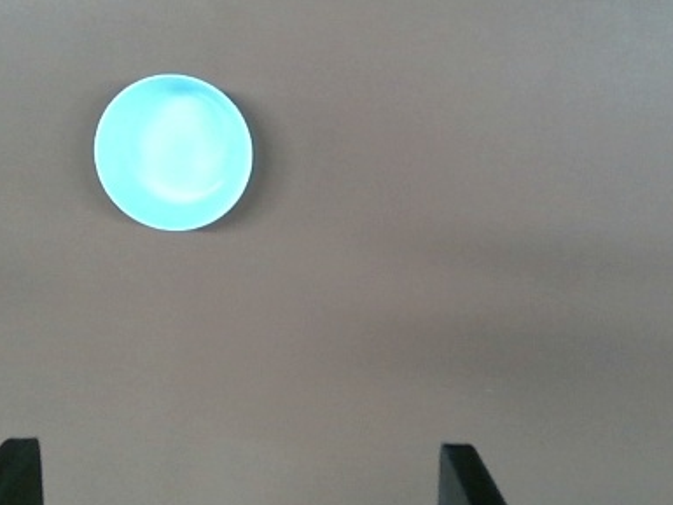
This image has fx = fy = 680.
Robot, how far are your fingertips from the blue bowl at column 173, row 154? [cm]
41.3
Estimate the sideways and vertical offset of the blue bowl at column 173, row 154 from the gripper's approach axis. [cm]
8.1 left, 6.1 up
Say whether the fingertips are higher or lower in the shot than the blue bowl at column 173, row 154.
lower
